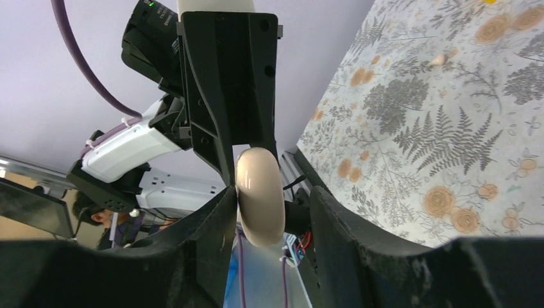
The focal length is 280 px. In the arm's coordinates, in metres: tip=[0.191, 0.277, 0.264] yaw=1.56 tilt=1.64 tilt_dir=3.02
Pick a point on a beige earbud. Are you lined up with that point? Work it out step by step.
Beige earbud: at (261, 210)
Spot straight below the gripper: (541, 288)
Gap right in the picture ≈ -0.001 m
Gap up in the picture ≈ -0.015 m (measured parallel to the ground, though from here the point appears above the landing spot)
Picture right, in the arm's axes = (cos(yaw), sin(yaw)) = (cos(1.56), sin(1.56)) = (0.011, 1.000)
Picture up, in the arm's axes = (-sin(yaw), cos(yaw)) = (-1.000, 0.011)
Move = gap right · picture right + gap up · picture up = -0.001 · (0.011, 1.000) + (-0.015) · (-1.000, 0.011) = (0.015, -0.001) m
Goal = tip + move = (0.191, 0.277) + (0.015, -0.001) = (0.206, 0.276) m
Length of the move = √(0.015² + (-0.001)²) = 0.015 m
Lined up (within 0.02 m)? 0.015 < 0.02, so yes
